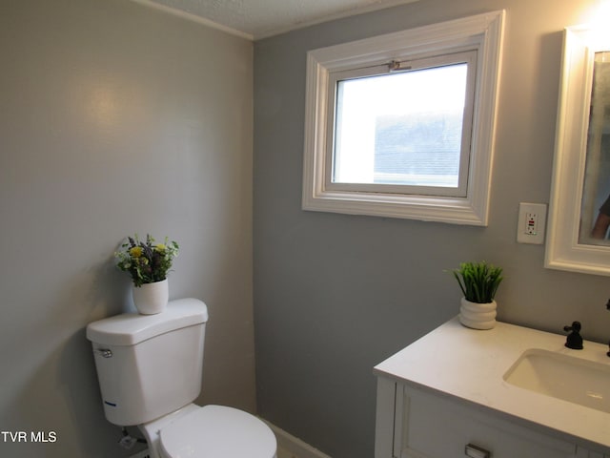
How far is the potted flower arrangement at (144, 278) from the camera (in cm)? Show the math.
Opposite edges: (146, 234), (146, 315)
Physical size ≈ 31.1 cm
Size in the image = 315 − 234 = 81 px
Focal length ≈ 410 px
Distance from the camera = focal length × physical size / size in the image = 410 × 31.1 / 81 = 157.4 cm
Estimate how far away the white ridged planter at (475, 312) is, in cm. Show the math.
Opposite edges: (458, 314), (496, 314)
Physical size ≈ 12.1 cm
Size in the image = 496 − 458 = 38 px
Distance from the camera = focal length × physical size / size in the image = 410 × 12.1 / 38 = 130.6 cm
